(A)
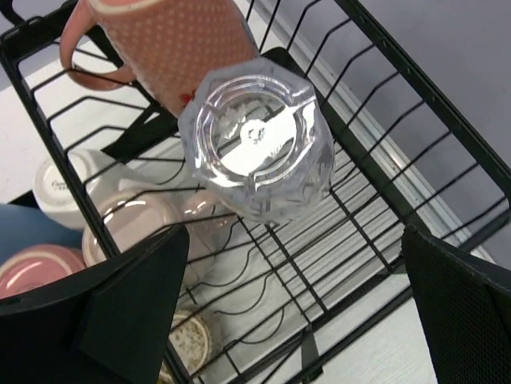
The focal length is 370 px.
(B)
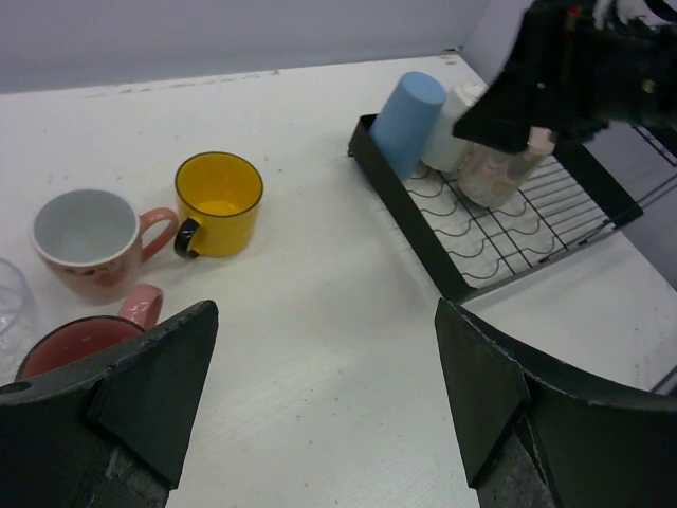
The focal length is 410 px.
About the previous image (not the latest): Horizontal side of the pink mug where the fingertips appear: right
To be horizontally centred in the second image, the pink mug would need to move right.
